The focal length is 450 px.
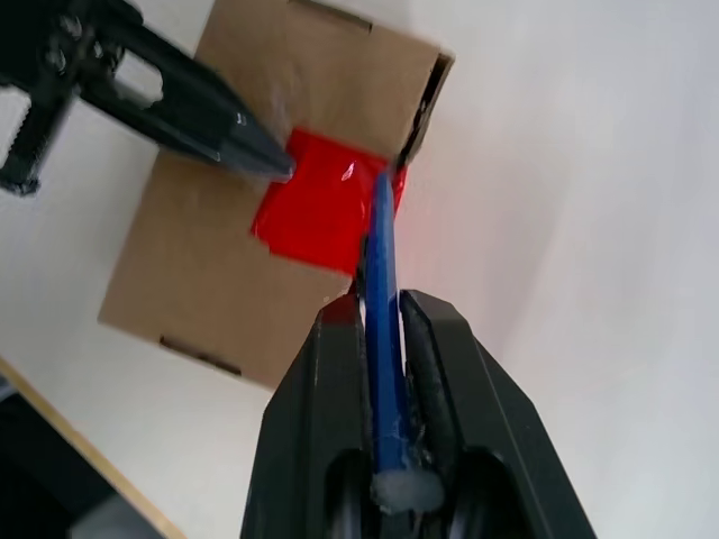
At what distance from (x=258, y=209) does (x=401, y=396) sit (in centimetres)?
10.8

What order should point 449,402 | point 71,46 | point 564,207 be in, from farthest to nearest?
point 564,207
point 71,46
point 449,402

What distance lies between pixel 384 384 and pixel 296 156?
4.33 inches

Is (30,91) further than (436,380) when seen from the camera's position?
Yes

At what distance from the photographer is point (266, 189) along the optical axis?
16.0cm

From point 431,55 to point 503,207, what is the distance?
99 mm

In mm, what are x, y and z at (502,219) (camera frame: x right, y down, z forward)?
(77, -25, 229)

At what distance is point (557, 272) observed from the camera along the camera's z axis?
228 mm

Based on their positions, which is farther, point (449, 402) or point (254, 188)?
point (254, 188)

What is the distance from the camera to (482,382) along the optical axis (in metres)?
0.065

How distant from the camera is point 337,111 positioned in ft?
0.520

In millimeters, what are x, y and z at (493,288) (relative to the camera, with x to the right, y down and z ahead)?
(72, 10, 230)

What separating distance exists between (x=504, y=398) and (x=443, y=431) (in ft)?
0.035

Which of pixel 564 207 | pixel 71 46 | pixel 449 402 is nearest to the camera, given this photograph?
pixel 449 402

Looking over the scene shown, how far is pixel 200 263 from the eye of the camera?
6.25 inches

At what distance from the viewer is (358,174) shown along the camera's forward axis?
0.518 ft

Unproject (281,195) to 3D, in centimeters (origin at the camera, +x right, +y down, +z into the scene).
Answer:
(-2.6, -2.6, 16.0)

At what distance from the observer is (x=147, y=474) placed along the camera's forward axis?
9.76 inches

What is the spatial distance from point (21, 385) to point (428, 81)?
258mm

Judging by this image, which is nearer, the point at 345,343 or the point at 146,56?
the point at 345,343

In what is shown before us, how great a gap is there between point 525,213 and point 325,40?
132 millimetres

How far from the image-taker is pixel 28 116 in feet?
0.466

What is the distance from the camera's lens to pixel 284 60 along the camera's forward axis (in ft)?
0.521
